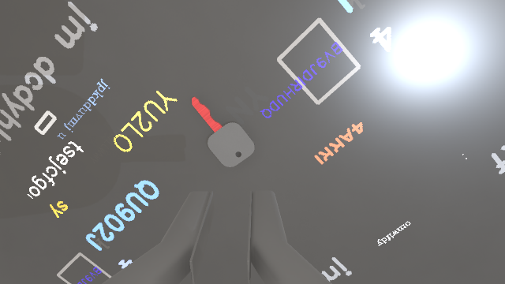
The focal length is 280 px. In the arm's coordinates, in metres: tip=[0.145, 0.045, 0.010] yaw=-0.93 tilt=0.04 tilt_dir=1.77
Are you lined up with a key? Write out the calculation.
Key: pixel (226, 138)
Going straight down, the gripper lands at: (247, 137)
Offset right in the picture ≈ -0.014 m
Offset up in the picture ≈ -0.001 m
Picture right, in the arm's axes = (cos(yaw), sin(yaw)) = (cos(-0.93), sin(-0.93)) = (0.598, -0.802)
Picture up, in the arm's axes = (-sin(yaw), cos(yaw)) = (0.802, 0.598)
Move = offset right · picture right + offset up · picture up = -0.014 · (0.598, -0.802) + (-0.001) · (0.802, 0.598) = (-0.009, 0.011) m
New position = tip + move = (0.145, 0.045) + (-0.009, 0.011) = (0.136, 0.056) m
Length of the move = √((-0.009)² + 0.011²) = 0.014 m
Lined up (within 0.02 m)? 0.014 < 0.02, so yes
